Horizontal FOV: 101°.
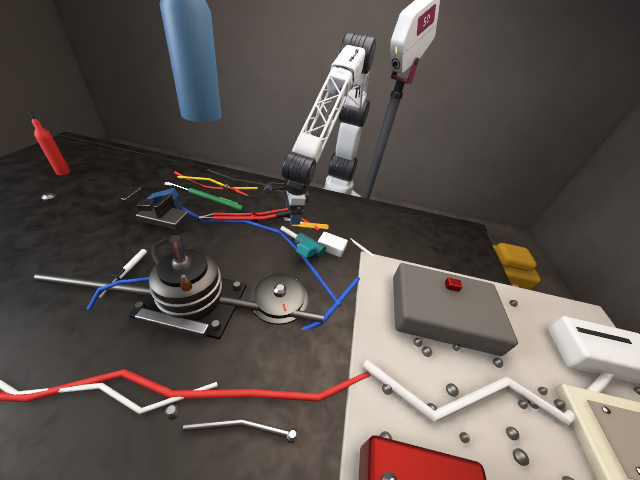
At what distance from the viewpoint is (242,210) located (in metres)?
1.315

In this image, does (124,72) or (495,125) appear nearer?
(495,125)

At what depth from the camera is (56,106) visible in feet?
9.133

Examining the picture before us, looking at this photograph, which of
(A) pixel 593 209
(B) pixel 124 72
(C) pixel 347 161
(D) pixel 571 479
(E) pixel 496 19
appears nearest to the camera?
(D) pixel 571 479

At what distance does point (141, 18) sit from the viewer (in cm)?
251.7

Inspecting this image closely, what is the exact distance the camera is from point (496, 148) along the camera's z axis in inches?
105.86

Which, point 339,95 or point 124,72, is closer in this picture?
point 339,95

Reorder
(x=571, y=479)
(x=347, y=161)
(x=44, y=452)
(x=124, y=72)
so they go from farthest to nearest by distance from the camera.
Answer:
(x=124, y=72) > (x=347, y=161) > (x=571, y=479) > (x=44, y=452)

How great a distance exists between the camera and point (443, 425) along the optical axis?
0.731 metres

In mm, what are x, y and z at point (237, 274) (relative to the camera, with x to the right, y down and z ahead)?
(-319, 133, 1025)

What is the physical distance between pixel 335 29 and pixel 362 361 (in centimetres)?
266.2

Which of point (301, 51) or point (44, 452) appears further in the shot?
point (301, 51)

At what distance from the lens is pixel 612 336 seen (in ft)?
3.014

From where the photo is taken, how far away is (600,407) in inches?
30.79

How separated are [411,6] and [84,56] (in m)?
3.528

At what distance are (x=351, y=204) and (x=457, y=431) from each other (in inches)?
42.66

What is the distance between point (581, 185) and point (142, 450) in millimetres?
3742

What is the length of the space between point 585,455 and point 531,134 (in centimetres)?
276.2

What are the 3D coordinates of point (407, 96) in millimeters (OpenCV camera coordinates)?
(836, -1371, 2537)

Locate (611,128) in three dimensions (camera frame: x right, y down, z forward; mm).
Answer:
(2647, -1013, 2412)

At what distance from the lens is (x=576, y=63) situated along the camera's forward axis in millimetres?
2174

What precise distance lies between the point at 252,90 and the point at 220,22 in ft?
1.918

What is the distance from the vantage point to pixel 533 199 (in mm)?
2954
